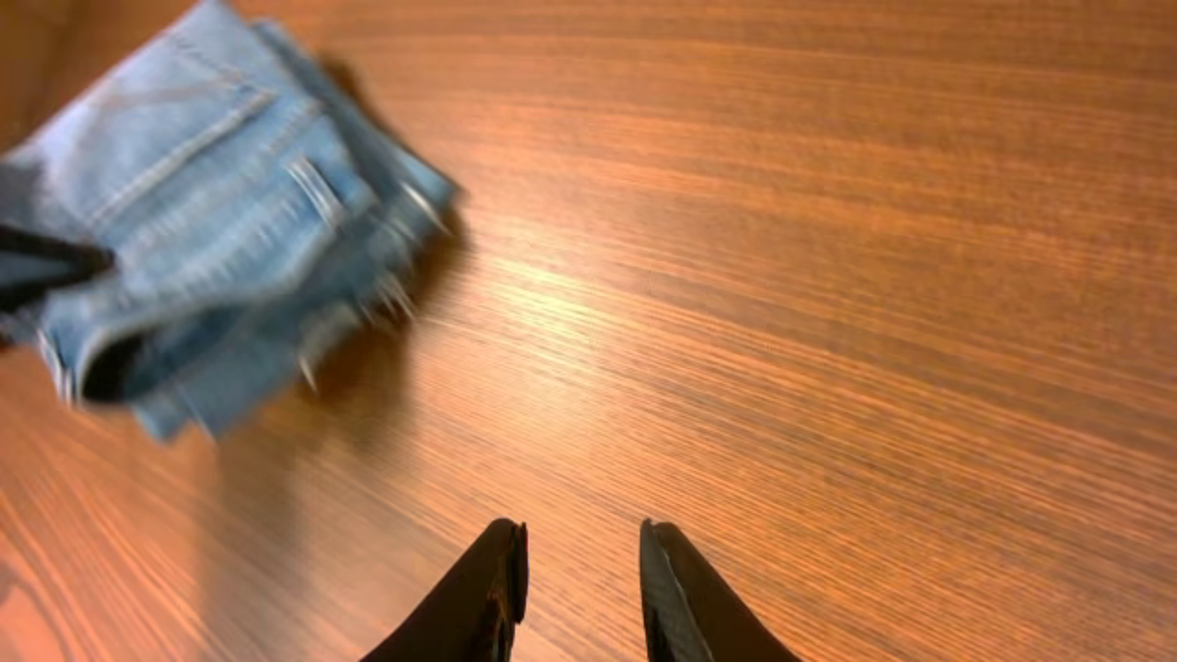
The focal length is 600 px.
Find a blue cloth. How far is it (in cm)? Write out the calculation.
Location: (214, 166)
Endpoints: (42, 348), (355, 109)
Size in pixels = sqrt((355 - 42)**2 + (348 - 109)**2) = 394 px
Physical size ~ 21.3 cm
Distance = focal length * physical size / size in pixels = 600 * 21.3 / 394 = 32.4 cm
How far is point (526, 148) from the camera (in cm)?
33.9
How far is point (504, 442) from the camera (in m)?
0.31
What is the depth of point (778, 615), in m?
0.24
